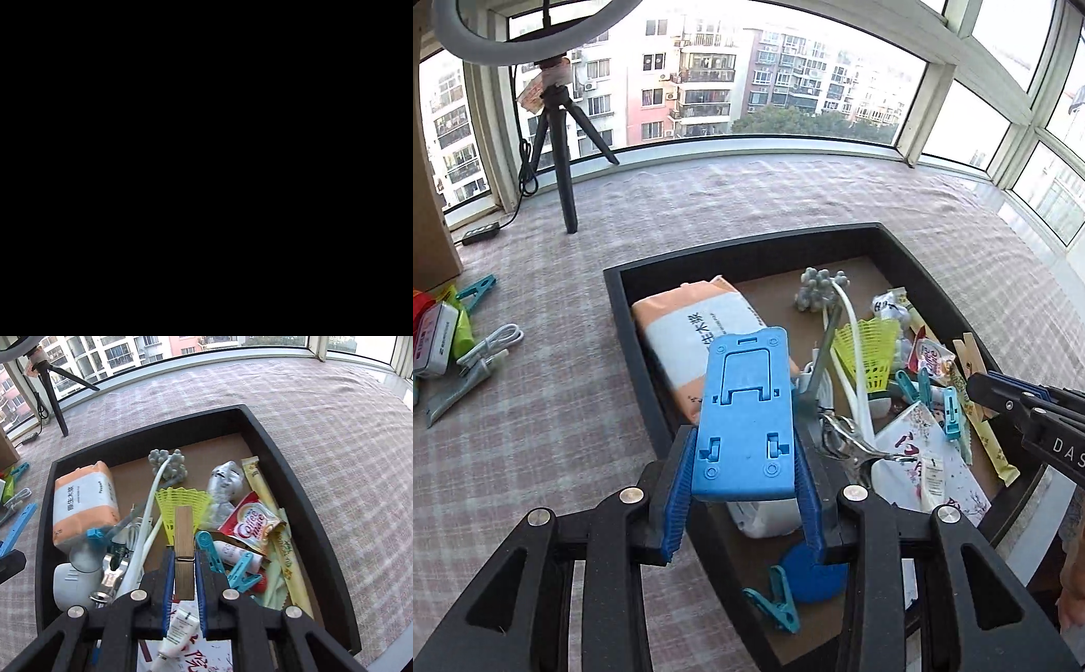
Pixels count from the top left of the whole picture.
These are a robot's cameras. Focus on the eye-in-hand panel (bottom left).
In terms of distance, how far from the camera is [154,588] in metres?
0.081

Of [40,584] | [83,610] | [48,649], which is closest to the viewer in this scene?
[48,649]

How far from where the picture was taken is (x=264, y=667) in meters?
0.043

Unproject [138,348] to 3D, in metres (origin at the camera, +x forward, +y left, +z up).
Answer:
(0.406, 0.164, 0.407)

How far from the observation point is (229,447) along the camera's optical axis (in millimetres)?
302

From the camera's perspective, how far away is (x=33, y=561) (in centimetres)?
22.6

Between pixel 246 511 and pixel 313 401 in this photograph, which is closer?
pixel 246 511

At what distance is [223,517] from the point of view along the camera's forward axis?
0.223m

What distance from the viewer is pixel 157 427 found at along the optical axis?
0.274m

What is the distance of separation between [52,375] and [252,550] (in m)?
0.608

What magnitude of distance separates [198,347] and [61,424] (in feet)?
1.347

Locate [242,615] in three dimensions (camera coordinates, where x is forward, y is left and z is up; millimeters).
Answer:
(66, -14, -40)

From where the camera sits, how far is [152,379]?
1.466ft

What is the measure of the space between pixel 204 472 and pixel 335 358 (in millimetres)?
728

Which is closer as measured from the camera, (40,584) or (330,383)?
(40,584)

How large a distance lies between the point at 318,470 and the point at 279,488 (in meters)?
0.095

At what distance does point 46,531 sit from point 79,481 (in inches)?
3.19

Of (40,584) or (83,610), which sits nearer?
(83,610)

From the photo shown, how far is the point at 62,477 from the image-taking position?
0.239 m

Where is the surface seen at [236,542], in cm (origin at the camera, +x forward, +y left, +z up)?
(21.3, -3.2, -4.1)

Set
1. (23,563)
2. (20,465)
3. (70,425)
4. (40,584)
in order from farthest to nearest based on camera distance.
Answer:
(70,425) → (20,465) → (40,584) → (23,563)

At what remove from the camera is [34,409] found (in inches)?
14.22

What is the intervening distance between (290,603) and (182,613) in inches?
4.51
